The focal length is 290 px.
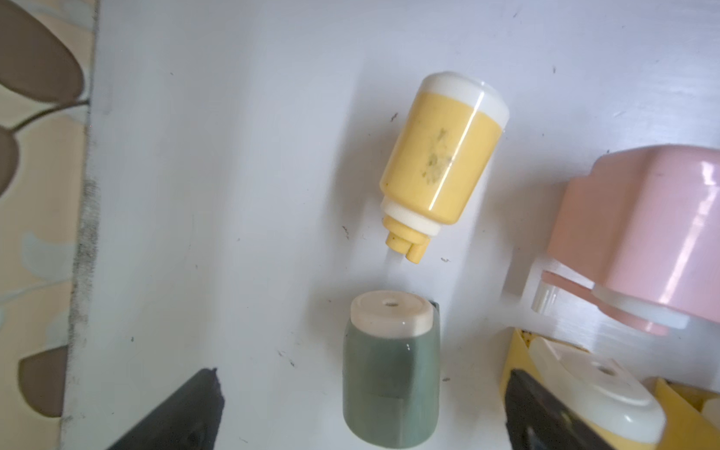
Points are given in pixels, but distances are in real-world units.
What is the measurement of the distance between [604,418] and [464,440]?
12.7 cm

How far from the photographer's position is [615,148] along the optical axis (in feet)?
0.59

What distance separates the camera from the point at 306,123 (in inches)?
9.18

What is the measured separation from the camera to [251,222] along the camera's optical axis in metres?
0.26

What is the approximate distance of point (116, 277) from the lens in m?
0.31

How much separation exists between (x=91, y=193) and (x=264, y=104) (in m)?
0.22

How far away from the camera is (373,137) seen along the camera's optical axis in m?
0.22

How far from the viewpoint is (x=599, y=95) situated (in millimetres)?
178

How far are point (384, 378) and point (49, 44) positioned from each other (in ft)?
1.34

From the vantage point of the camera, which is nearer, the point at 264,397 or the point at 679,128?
the point at 679,128

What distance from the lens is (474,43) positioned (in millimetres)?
195

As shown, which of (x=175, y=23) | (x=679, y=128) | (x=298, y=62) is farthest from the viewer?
(x=175, y=23)

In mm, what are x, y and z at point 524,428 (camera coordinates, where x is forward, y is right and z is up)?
(84, 48, -55)

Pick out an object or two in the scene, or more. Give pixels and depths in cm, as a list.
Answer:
- green pencil sharpener (391, 384): 15.2 cm

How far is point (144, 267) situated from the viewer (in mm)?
296

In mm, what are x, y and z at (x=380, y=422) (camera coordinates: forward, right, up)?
(154, 11, -97)

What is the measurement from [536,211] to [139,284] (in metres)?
0.37

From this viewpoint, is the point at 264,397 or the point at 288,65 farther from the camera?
the point at 264,397
